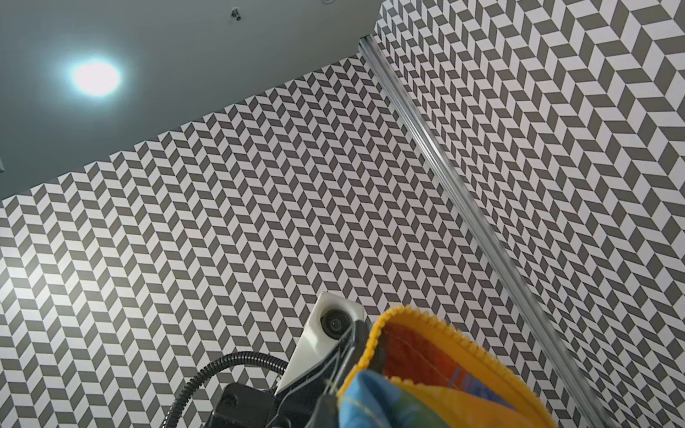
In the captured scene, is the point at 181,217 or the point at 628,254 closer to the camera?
the point at 628,254

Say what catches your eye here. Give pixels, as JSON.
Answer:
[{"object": "strip", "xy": [458, 342]}]

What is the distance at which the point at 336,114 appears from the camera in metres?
0.829

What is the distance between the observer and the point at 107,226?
0.682 metres

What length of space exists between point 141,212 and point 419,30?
64.1cm

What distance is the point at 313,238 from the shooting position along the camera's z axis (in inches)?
29.81

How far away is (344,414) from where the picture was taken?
78 millimetres

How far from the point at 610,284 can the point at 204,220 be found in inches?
28.69

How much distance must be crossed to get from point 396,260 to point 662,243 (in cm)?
42.4

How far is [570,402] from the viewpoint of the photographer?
784mm

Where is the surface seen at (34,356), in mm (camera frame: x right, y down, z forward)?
(-523, 226, 614)

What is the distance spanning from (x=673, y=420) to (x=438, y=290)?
0.429m

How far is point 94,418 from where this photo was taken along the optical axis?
612 mm

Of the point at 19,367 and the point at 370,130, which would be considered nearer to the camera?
the point at 19,367

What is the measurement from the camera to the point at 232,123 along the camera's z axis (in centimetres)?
77.4

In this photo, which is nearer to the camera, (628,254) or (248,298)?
(628,254)

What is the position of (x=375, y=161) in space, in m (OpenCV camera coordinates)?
(0.075, -0.112, 0.824)

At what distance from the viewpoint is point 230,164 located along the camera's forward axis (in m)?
0.754
